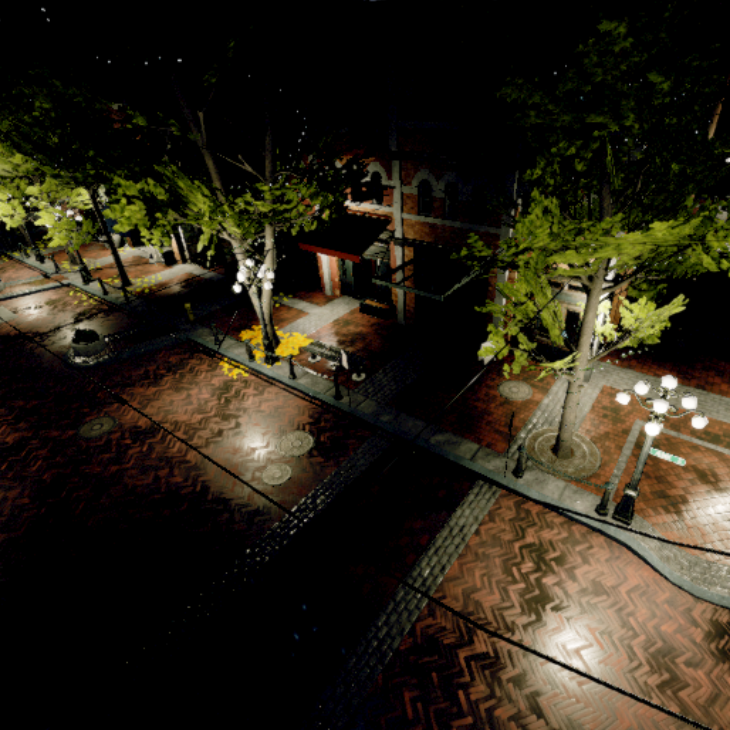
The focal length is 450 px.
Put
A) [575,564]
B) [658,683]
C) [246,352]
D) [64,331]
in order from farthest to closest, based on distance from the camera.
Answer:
[64,331] → [246,352] → [575,564] → [658,683]

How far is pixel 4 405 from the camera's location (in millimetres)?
15226

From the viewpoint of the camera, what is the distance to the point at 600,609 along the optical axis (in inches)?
319

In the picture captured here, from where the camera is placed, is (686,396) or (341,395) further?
(341,395)

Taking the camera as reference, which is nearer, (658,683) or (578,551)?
(658,683)

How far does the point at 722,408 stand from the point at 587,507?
19.5ft

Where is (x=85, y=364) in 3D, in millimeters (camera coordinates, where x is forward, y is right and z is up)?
(16715, -9703, 43)

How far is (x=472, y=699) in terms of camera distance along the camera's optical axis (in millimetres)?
7199

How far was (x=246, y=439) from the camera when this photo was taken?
12902 mm

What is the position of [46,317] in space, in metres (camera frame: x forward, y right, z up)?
(20.65, -13.64, 2.07)

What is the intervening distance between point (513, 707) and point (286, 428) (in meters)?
8.42

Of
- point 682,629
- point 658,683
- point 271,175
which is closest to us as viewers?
point 658,683

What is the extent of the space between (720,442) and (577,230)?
27.3ft

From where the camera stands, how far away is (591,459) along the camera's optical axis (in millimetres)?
10948

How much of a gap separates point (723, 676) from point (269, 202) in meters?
14.7

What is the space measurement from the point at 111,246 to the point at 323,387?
1377 centimetres

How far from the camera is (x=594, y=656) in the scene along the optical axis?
7498 mm

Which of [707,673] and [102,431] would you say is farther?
[102,431]

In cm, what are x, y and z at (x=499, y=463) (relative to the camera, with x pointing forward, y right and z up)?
(1113, 336, -245)

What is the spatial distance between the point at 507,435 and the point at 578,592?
171 inches

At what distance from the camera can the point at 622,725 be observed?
6698 millimetres

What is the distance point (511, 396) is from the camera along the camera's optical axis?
13.2 m

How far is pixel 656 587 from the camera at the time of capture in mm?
8344
